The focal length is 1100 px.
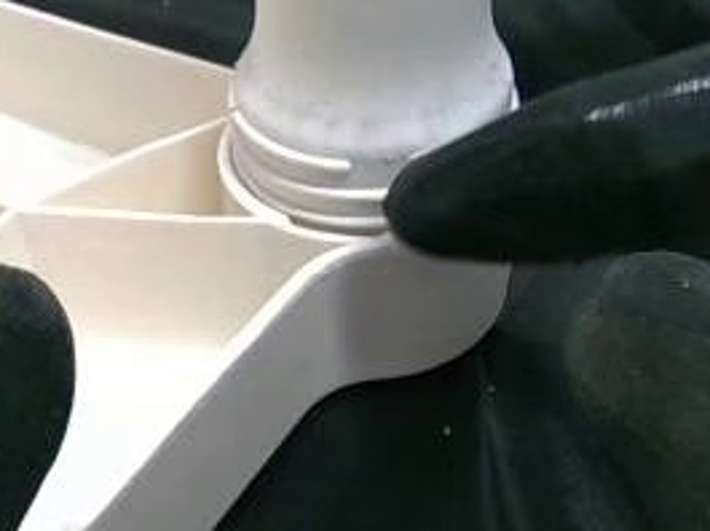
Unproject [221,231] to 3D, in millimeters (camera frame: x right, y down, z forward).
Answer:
(-21, -5, 165)

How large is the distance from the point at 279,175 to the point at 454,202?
0.030 m

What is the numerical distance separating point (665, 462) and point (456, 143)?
75 mm

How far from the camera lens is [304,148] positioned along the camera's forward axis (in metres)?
0.166

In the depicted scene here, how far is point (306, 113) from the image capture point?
0.165 meters

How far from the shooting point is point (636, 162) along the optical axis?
0.471 ft

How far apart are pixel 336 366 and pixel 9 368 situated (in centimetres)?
9.3

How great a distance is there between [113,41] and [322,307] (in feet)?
0.268

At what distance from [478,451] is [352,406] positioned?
2.1cm

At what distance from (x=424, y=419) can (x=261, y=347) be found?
0.042 metres

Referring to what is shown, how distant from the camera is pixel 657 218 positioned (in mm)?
147

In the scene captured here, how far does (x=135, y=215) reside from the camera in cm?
16.4

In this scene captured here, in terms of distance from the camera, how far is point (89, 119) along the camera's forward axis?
220 mm

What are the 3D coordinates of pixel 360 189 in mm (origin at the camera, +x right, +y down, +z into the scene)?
(0, -11, 165)

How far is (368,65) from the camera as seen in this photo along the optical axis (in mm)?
162

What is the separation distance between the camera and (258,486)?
0.551ft

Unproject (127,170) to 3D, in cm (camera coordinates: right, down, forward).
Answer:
(-3.8, -1.6, 17.6)

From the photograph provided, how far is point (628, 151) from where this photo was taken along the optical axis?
143 millimetres
